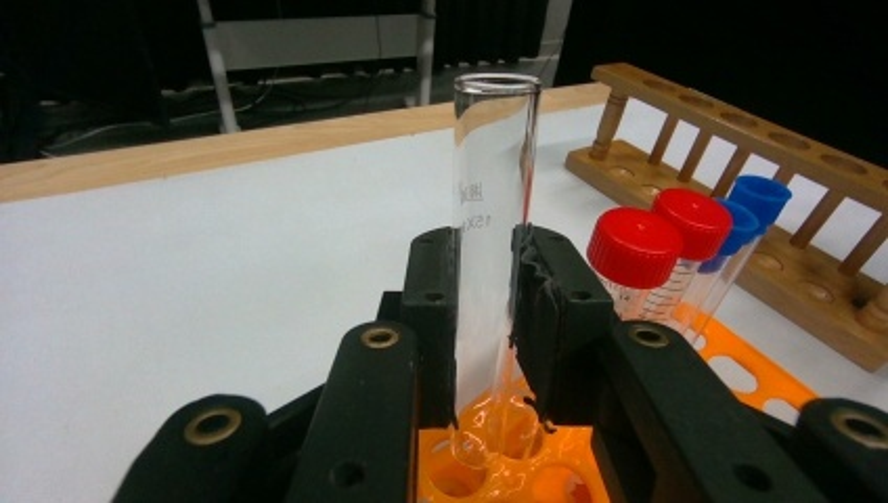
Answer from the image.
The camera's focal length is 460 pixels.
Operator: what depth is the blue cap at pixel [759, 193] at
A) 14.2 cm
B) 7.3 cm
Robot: A)
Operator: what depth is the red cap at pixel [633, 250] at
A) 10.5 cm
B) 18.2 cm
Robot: A)
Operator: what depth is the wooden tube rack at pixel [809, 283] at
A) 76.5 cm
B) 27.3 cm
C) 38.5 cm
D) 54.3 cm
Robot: B)
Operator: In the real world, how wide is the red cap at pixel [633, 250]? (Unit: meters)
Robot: 0.020 m
